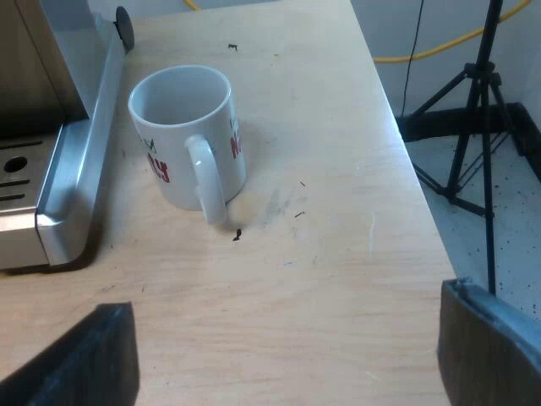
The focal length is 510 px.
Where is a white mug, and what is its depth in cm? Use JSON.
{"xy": [181, 127], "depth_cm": 38.3}
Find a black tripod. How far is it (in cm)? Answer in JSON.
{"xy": [473, 109], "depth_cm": 121.8}
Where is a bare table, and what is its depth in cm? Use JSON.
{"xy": [338, 279], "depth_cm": 39.3}
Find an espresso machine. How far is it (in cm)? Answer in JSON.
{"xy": [51, 186], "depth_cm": 40.4}
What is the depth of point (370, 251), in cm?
40.8
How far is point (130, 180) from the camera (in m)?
0.484
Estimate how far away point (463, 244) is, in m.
1.320
